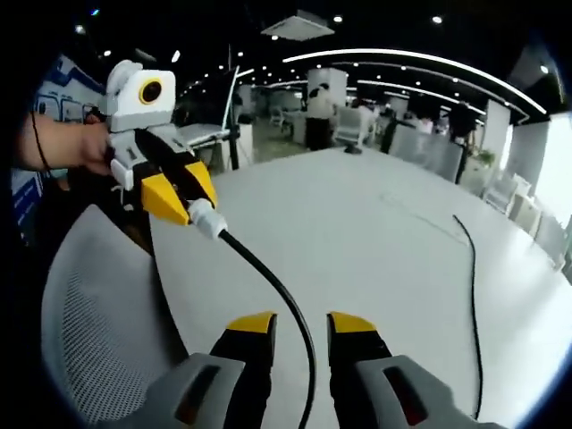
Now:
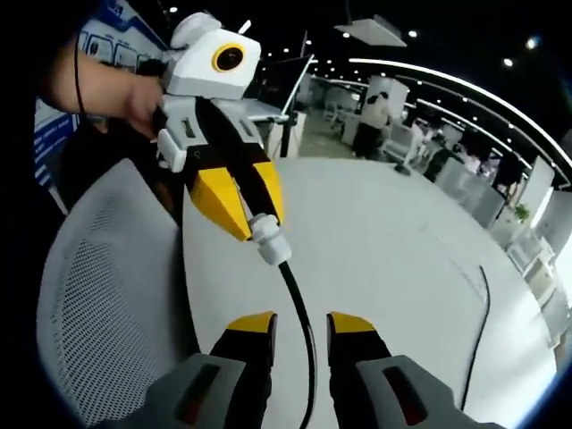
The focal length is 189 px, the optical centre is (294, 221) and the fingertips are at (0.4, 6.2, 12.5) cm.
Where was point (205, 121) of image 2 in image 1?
[143, 145]
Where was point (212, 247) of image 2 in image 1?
[183, 265]
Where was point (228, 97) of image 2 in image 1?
[159, 123]
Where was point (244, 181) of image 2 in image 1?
[179, 180]
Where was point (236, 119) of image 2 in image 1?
[168, 138]
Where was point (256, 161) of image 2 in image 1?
[187, 163]
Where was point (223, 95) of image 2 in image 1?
[155, 122]
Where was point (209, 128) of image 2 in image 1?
[147, 149]
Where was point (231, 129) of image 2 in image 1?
[165, 145]
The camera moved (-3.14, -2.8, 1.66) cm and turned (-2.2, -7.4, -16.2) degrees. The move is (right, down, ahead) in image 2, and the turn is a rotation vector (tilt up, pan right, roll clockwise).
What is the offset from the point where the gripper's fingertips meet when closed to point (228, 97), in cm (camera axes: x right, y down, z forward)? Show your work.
Match in image 1: (159, 123)
Lens distortion: too large to triangulate
Estimated depth: about 13.9 cm
Right of the camera: about -6.0 cm
Down from the camera: about -11.4 cm
Offset = (right, down, depth) - fingertips = (-6.0, -11.4, 13.9) - (0.4, 6.2, 12.5) = (-6.4, -17.6, 1.4) cm
Between the fingers? no
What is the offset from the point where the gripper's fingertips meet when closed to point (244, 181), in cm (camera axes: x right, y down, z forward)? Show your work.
Match in image 1: (179, 180)
Lens distortion: too large to triangulate
Estimated depth: about 13.4 cm
Right of the camera: about -3.7 cm
Down from the camera: about -2.9 cm
Offset = (right, down, depth) - fingertips = (-3.7, -2.9, 13.4) - (0.4, 6.2, 12.5) = (-4.1, -9.1, 0.9) cm
Between the fingers? no
